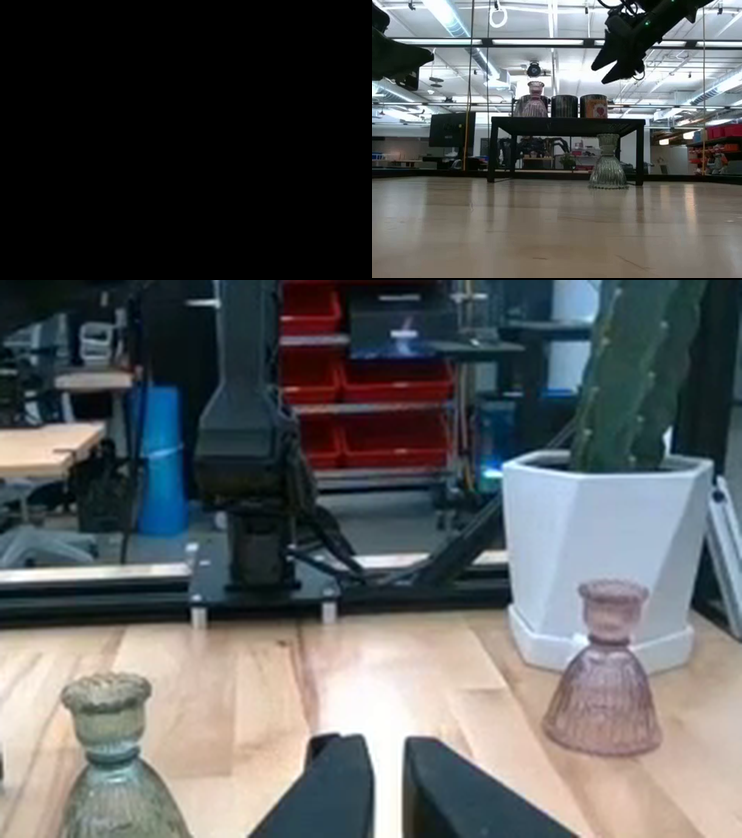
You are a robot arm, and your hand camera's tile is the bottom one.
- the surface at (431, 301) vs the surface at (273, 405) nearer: the surface at (273, 405)
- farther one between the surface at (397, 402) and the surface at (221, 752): the surface at (397, 402)
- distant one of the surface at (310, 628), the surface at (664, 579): the surface at (310, 628)
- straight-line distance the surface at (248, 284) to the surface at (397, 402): 4.192 m
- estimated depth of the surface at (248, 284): 0.700 m
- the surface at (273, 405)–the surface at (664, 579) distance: 0.316 m
